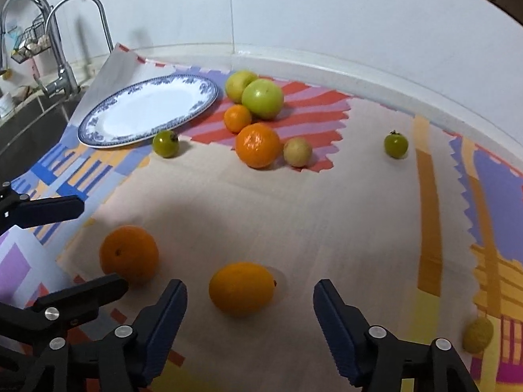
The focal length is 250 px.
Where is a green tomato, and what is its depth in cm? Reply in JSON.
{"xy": [166, 141], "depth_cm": 22.7}
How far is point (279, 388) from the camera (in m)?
0.12
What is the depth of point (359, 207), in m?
0.20
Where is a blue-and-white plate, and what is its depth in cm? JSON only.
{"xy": [132, 115], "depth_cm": 31.1}
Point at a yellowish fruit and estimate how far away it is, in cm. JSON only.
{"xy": [241, 288], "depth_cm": 13.0}
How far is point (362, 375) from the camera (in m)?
0.06
